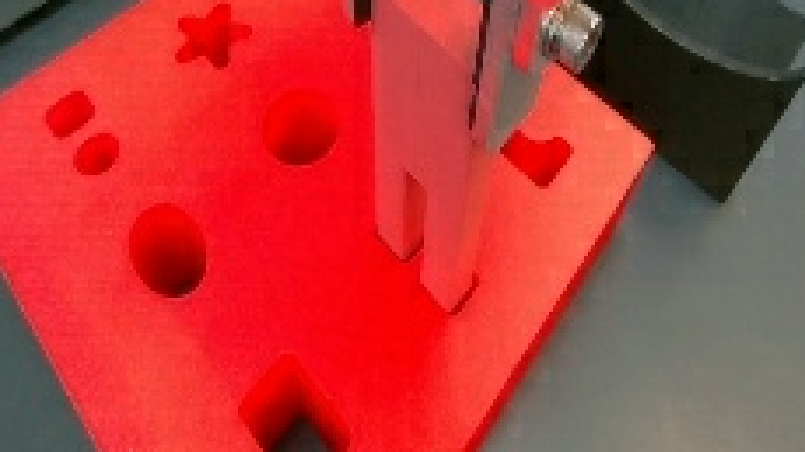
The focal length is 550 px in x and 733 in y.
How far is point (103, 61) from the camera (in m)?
0.26
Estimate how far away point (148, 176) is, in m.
0.23
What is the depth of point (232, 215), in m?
0.22
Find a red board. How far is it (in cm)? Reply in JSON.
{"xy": [176, 204], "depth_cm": 22.5}
